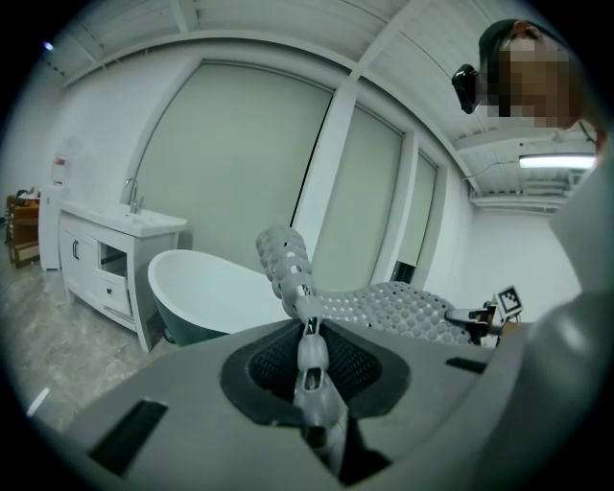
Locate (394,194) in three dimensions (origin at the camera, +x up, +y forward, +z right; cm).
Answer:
(59.1, 143.9, 97.0)

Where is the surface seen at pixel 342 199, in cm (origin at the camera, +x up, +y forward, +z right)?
(44.2, 131.1, 32.5)

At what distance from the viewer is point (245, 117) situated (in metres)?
0.949

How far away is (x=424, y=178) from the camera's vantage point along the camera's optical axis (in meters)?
1.581

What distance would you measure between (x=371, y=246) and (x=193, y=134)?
2029 millimetres

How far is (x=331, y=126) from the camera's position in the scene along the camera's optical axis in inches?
41.40

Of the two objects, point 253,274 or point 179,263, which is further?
point 253,274

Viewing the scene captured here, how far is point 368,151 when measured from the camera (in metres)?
1.297

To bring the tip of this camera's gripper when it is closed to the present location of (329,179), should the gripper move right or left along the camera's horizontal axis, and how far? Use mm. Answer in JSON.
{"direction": "right", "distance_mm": 166}

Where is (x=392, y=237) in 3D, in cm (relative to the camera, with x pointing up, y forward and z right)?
(9.7, 138.9, 88.1)

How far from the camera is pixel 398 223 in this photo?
135.3cm

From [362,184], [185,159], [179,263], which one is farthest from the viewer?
[362,184]

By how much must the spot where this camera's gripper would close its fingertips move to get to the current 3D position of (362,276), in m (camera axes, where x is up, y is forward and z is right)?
(-0.278, 1.409, 0.581)

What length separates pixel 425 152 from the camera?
1.463 metres

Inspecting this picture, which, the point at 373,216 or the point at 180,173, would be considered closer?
the point at 180,173

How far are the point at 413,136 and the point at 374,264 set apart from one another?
1605 millimetres

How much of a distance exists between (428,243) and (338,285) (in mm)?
1466

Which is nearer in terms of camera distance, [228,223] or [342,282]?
[228,223]

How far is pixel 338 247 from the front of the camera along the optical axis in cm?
138.0

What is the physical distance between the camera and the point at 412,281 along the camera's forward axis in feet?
5.928

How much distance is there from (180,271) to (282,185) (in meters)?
0.957

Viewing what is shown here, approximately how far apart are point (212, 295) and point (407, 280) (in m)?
2.334

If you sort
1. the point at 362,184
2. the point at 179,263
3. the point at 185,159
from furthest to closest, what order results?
the point at 362,184 > the point at 185,159 > the point at 179,263

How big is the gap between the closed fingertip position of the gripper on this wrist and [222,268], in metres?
1.003

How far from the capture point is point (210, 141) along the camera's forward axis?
91.9 cm

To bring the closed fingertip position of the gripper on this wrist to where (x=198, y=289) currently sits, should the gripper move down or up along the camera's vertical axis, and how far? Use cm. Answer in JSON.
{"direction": "down", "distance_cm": 19.1}

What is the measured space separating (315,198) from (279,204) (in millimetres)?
299
